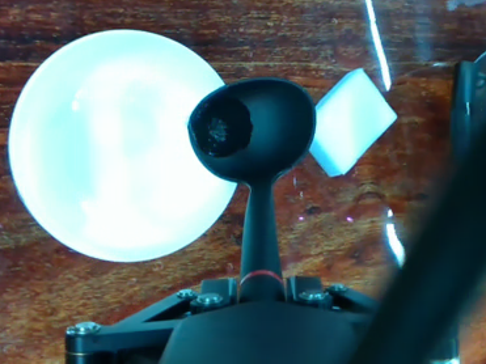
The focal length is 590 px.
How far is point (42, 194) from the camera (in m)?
0.46
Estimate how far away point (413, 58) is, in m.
0.72
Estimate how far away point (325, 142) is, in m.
0.61
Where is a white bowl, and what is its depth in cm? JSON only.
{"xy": [122, 194], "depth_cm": 53.0}
